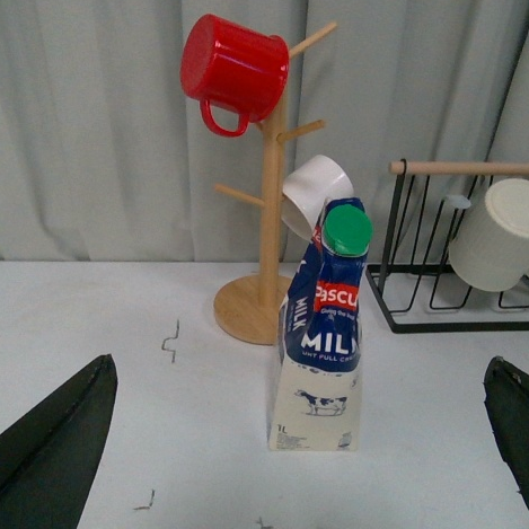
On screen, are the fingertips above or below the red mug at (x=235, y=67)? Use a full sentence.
In the shot, the fingertips are below the red mug at (x=235, y=67).
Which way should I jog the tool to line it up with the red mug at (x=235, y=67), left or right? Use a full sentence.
To line up with the red mug at (x=235, y=67), the gripper must shift left.
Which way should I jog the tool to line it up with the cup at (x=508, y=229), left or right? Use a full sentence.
To line up with the cup at (x=508, y=229), the gripper must shift right.
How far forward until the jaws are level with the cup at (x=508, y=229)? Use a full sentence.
The remaining forward travel before the fingers are even with the cup at (x=508, y=229) is 29.9cm.
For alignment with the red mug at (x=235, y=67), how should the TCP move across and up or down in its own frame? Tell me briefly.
It's 2.1cm left and 2.7cm up.
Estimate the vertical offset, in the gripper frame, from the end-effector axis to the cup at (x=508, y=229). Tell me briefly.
Move 11.0cm down.
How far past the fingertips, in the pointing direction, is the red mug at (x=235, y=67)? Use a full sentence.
The gripper's remaining advance to be level with the red mug at (x=235, y=67) is 31.0cm.
